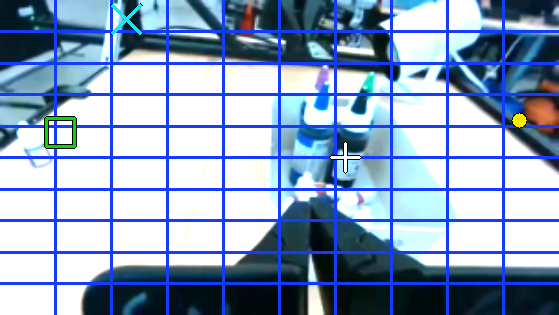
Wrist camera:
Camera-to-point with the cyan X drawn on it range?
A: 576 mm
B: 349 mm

A

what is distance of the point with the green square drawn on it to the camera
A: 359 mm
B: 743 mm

A

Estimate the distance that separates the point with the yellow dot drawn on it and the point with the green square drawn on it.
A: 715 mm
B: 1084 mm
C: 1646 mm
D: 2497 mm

A

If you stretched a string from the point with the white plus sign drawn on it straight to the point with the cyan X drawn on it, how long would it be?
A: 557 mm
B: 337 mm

A

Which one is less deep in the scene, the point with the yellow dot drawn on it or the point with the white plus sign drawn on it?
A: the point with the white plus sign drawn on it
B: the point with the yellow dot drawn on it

A

